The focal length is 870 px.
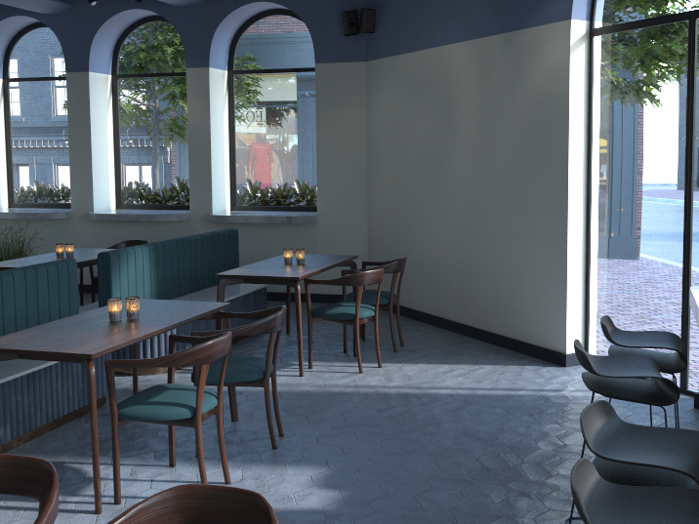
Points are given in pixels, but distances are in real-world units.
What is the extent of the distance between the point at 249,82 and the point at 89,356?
679cm

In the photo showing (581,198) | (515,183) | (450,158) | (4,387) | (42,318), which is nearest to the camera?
(4,387)

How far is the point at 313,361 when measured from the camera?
23.2 feet

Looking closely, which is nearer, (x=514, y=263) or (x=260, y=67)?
(x=514, y=263)

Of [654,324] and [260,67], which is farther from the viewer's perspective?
[260,67]

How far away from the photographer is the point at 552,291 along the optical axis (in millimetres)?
6847

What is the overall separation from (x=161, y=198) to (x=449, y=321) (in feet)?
14.7

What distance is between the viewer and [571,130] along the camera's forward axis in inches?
258

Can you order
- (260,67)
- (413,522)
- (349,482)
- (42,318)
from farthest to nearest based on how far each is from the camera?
(260,67) > (42,318) > (349,482) > (413,522)

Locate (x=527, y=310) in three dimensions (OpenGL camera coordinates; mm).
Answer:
(1479, -405, -7142)

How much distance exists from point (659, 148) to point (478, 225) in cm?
203

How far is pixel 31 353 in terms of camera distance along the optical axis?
418cm

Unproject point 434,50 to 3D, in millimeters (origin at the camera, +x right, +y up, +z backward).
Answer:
(811, 2011, -8130)

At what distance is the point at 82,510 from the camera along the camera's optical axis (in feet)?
13.8

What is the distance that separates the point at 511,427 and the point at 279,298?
508 centimetres

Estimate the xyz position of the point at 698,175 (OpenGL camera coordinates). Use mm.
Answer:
(2352, 585, -5719)

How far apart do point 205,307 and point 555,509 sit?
2364 millimetres

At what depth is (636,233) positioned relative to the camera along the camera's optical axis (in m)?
6.27

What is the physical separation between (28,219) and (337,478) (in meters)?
7.35

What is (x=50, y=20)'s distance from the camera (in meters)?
10.5

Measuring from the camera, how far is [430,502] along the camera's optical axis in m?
4.19

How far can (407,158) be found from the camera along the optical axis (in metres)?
8.72

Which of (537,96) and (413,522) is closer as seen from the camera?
(413,522)
